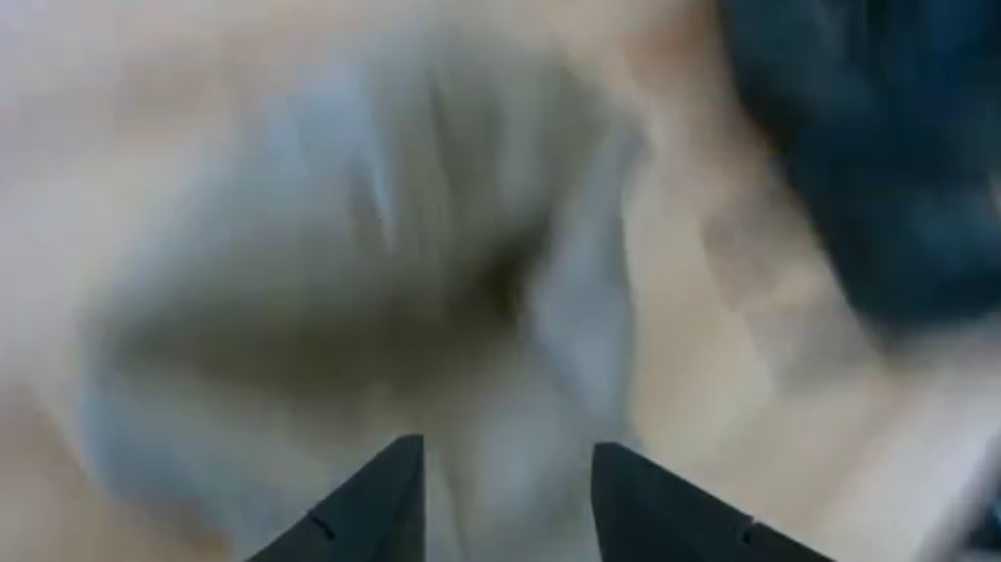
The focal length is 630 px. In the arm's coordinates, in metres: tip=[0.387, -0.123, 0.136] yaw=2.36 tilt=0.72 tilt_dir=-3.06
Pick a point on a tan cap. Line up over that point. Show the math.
Tan cap: pixel (416, 274)
Spot straight below the gripper: (302, 471)
Error right in the image ≈ 0.043 m
Error up in the image ≈ 0.079 m
Image right, in the arm's axes = (cos(yaw), sin(yaw)) = (cos(2.36), sin(2.36)) = (-0.710, 0.704)
Image up, in the arm's axes = (-sin(yaw), cos(yaw)) = (-0.704, -0.710)
Move = error right * image right + error up * image up = 0.043 * (-0.710, 0.704) + 0.079 * (-0.704, -0.710) = (-0.086, -0.026) m
Goal = tip + move = (0.387, -0.123) + (-0.086, -0.026) = (0.301, -0.149) m
Length of the move = sqrt((-0.086)^2 + (-0.026)^2) = 0.090 m
Already lined up (within 0.02 m)? 0.090 >= 0.02, so no
